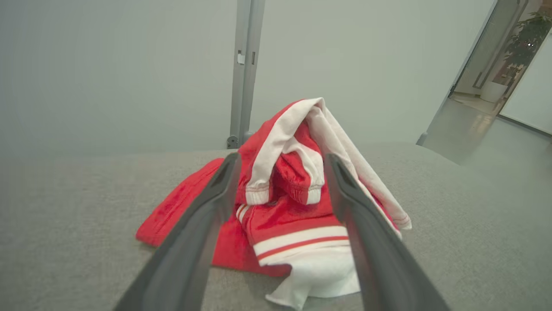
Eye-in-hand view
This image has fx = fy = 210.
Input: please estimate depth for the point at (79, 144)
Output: It's 55.6 cm away.
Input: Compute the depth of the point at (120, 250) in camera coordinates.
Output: About 19.6 cm from the camera.
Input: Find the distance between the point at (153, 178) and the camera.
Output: Looks like 29.1 cm.
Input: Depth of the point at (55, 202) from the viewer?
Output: The depth is 22.8 cm.
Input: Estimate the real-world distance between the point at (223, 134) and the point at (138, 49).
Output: The distance is about 32.1 cm.
